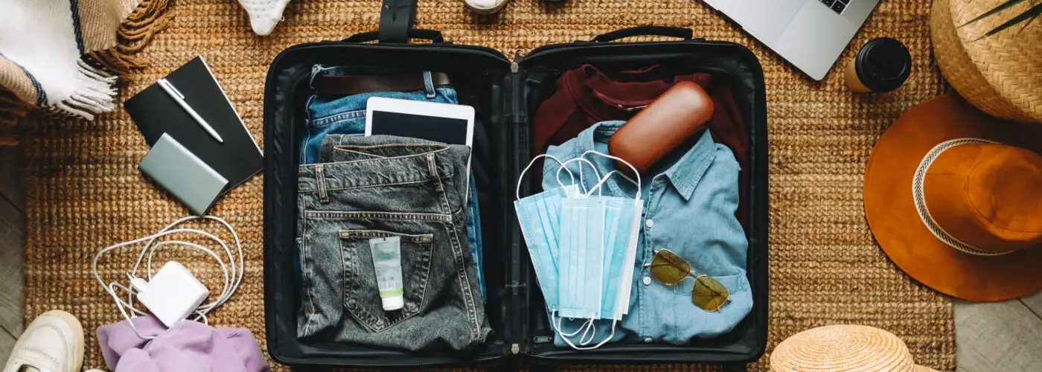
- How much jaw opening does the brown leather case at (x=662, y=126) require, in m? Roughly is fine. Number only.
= 0.06
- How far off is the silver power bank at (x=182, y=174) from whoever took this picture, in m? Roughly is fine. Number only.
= 1.27
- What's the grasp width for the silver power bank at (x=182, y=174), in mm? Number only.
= 70
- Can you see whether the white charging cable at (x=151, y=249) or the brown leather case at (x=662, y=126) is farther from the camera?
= white charging cable
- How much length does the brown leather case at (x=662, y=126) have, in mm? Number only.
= 153
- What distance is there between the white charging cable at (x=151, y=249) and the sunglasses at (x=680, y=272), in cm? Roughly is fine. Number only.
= 82
